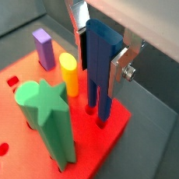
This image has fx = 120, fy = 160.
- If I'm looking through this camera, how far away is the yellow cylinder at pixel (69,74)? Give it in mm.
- About 190 mm.
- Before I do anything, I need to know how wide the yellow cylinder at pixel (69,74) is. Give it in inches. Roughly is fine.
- About 1 in.
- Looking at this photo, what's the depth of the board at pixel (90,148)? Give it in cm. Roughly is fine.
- About 18 cm.
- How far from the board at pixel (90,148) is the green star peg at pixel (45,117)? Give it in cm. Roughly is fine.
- About 11 cm.
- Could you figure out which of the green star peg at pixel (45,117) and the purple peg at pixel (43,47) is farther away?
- The purple peg.
